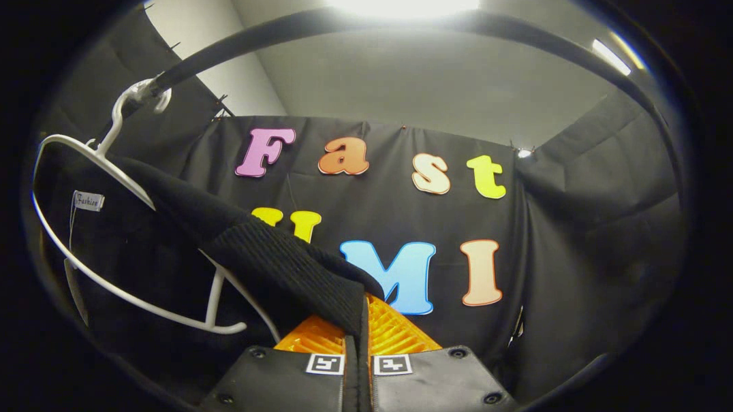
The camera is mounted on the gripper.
More than 0.3 metres between the camera and the point at (328, 240)? -> yes
Find which of the point at (493, 69) and the point at (430, 223) lies farther from the camera. -> the point at (493, 69)
How much distance separates the camera from the point at (490, 174)? -> 0.911 metres
dist the point at (349, 175) to the point at (511, 127)? -> 2.595 metres
From where this photo was taken, how far away is the point at (344, 342)? -> 0.079 metres
How far back from the point at (349, 175) is the point at (511, 127) along the optical axis? -> 1.317 metres
